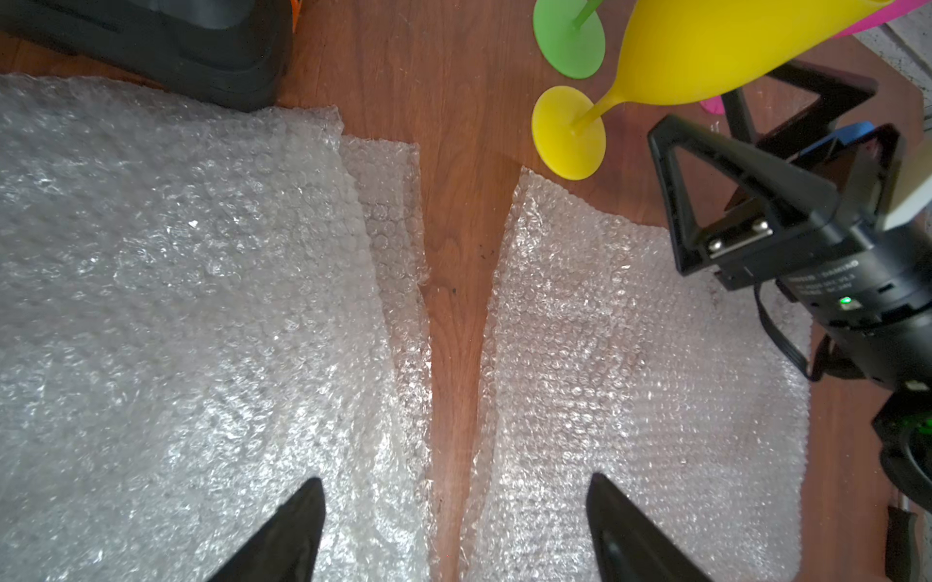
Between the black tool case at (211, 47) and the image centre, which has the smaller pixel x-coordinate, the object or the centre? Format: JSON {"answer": "the object"}
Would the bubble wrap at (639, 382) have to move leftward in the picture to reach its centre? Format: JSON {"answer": "yes"}
